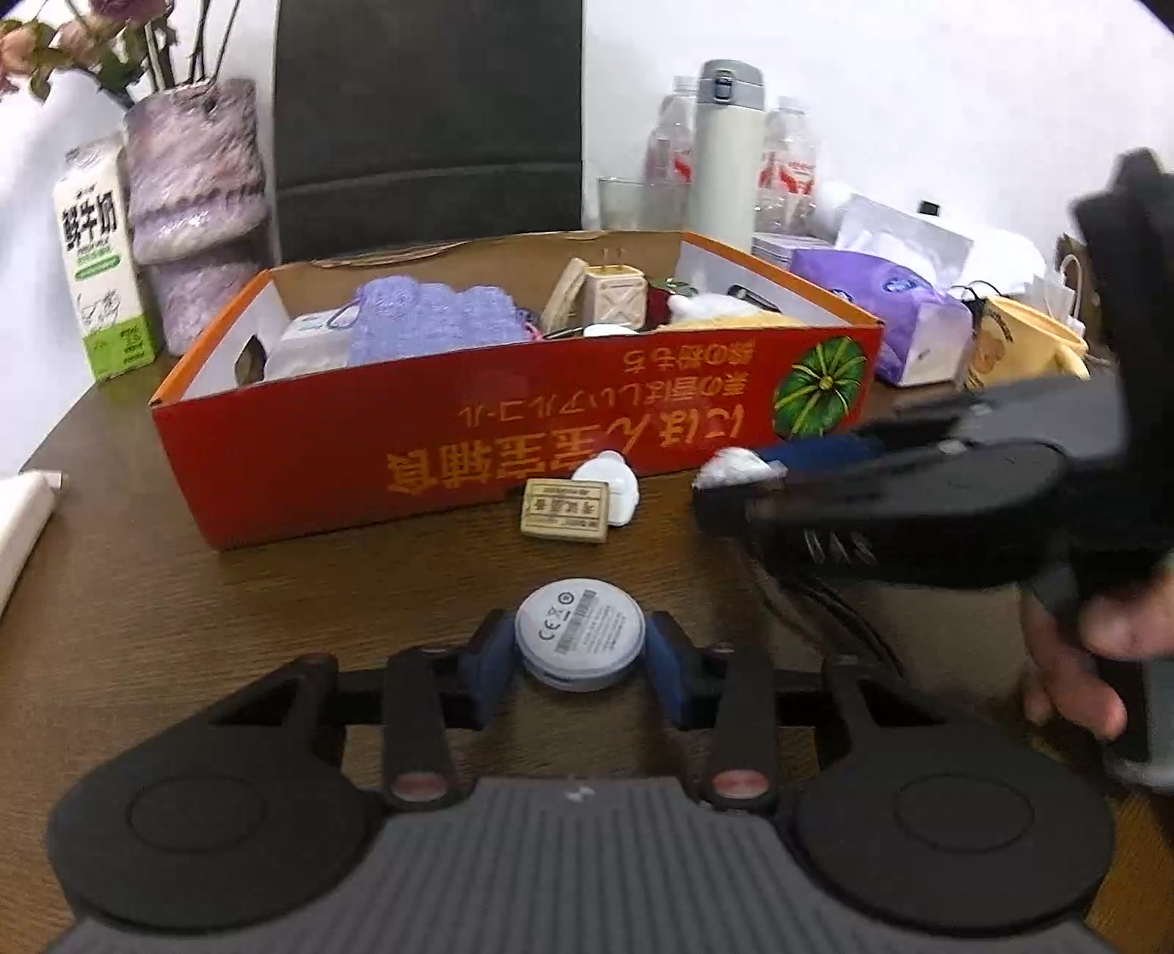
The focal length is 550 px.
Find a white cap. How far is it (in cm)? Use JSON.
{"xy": [621, 488], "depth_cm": 20.9}
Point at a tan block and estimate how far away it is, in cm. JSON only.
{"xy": [566, 510], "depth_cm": 19.9}
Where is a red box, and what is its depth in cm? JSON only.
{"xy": [367, 455], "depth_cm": 18.7}
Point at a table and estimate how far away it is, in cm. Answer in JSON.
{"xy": [221, 602], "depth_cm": 17.1}
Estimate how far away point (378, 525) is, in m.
0.209
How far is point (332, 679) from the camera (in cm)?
8.8
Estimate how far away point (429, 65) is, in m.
0.311
